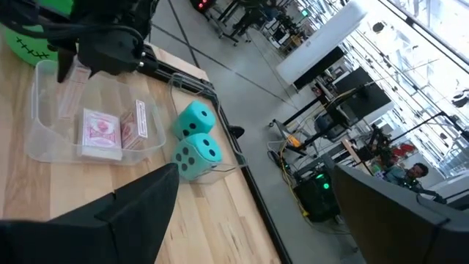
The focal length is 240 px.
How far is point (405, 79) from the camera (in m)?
4.19
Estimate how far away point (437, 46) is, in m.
3.57
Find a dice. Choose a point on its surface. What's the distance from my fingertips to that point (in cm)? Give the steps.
Where the fingertips would meet: at (256, 174), depth ≈ 10.9 cm
Dice: at (194, 122), depth ≈ 58.6 cm
Ahead = object depth - fingertip depth = 58.6 - 10.9 = 47.7 cm
Right of the fingertips ≈ -10.7 cm
Down from the fingertips ≈ -4.7 cm
Distance = √(ahead² + right² + down²) = √(47.7² + (-10.7)² + (-4.7)²) = 49.1 cm
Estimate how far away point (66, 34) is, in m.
0.26
